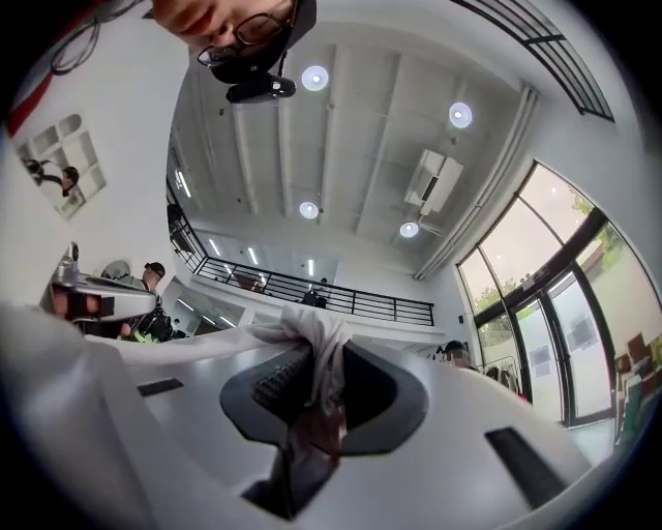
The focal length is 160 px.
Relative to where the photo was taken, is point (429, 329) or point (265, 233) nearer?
point (429, 329)

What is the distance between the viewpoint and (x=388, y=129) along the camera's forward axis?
3309mm

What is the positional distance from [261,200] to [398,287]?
247.12 inches

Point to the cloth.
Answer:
(310,337)

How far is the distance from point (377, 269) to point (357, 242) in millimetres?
1302

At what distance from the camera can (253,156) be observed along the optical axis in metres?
4.478

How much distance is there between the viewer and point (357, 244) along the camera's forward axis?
235.29 inches

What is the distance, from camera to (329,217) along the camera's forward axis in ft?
19.383

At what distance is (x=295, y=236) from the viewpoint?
5934 millimetres

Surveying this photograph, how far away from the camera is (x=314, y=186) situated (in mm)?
5126

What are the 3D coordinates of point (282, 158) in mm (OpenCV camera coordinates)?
(-1547, -3317, 4322)

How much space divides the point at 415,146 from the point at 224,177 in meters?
6.783

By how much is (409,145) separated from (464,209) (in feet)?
7.838

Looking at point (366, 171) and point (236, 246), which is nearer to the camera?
point (366, 171)

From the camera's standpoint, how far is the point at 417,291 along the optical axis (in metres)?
5.146

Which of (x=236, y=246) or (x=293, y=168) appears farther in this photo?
(x=236, y=246)

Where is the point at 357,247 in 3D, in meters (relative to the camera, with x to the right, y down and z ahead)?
(0.997, -0.570, 5.904)

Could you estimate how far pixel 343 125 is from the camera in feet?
11.514
